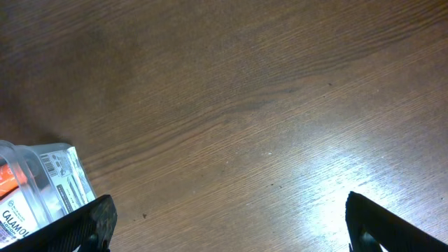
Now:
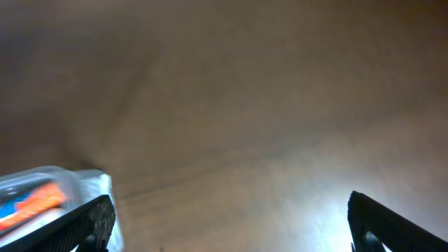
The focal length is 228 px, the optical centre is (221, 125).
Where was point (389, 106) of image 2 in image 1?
[369, 42]
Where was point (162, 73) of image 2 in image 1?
[116, 29]
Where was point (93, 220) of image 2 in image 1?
on the gripper
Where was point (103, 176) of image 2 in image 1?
[69, 149]
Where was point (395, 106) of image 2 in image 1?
[375, 41]
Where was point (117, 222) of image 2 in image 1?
[93, 194]
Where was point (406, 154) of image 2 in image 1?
[387, 92]
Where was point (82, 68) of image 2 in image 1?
[22, 33]
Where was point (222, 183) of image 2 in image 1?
[198, 143]
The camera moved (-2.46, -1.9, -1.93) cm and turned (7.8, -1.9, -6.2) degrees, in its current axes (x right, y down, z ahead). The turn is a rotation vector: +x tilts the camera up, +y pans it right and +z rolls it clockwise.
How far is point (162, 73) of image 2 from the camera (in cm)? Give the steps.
In image 1: (116, 29)
Lens distortion: small
Corrected for the turn = (116, 29) rotated by (-7.8, 1.9, 6.2) degrees = (138, 55)
Disparity in x = 138 − 162 = -24 px
Pixels from centre = 138 − 221 = -83 px
Depth = (focal length × move right − pixels from centre × move ahead) / disparity = (228 × (-2.46) − (-83) × (-1.93)) / (-24) = (-560.88 − 160.19) / (-24) = -721.07 / (-24) = 30.0 cm
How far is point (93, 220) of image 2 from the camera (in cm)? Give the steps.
In image 1: it moves with the camera, so can't triangulate
Depth ≈ 8.1 cm
